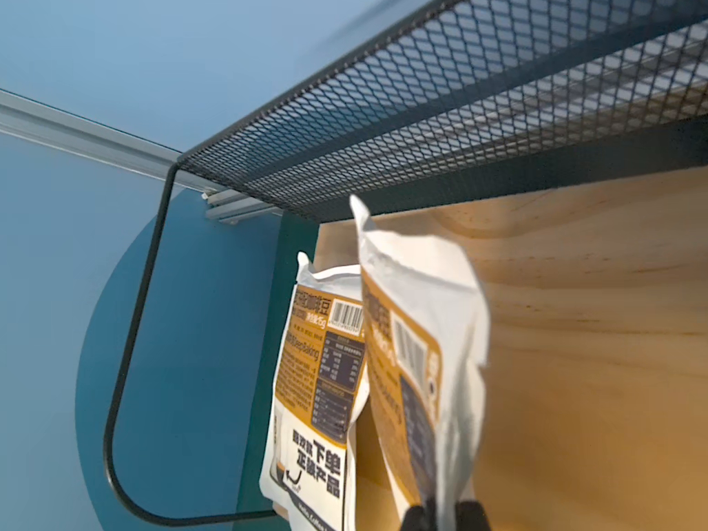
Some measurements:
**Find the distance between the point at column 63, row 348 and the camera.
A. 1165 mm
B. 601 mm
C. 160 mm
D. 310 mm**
B

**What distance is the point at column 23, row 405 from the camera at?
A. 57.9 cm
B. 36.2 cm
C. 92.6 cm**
A

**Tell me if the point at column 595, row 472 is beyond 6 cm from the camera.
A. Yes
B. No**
A

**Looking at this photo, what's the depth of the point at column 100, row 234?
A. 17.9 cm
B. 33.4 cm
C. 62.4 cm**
C

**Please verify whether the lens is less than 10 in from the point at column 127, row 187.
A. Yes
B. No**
B

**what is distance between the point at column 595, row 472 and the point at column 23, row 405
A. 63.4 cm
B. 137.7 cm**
A

